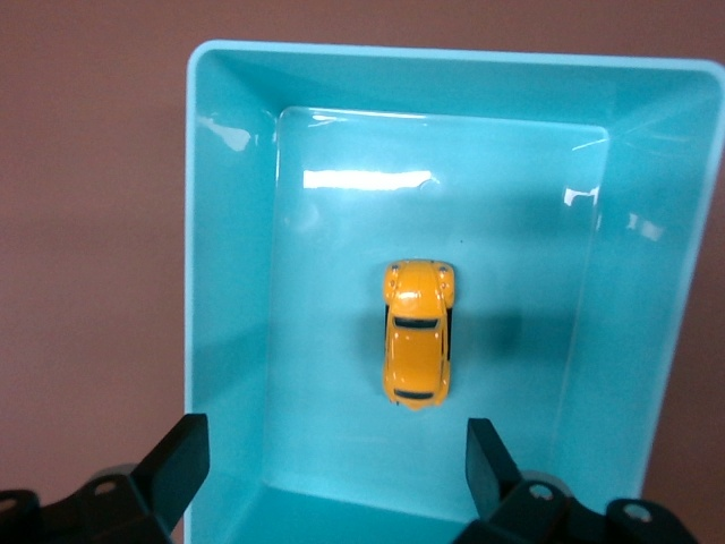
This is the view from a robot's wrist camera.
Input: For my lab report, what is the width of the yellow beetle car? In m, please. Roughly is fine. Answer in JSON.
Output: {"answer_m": 0.04}
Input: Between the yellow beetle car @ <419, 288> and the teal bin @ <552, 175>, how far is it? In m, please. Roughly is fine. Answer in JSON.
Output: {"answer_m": 0.11}
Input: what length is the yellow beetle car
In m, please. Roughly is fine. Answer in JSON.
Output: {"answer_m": 0.10}
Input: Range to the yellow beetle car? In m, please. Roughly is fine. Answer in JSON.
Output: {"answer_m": 0.29}
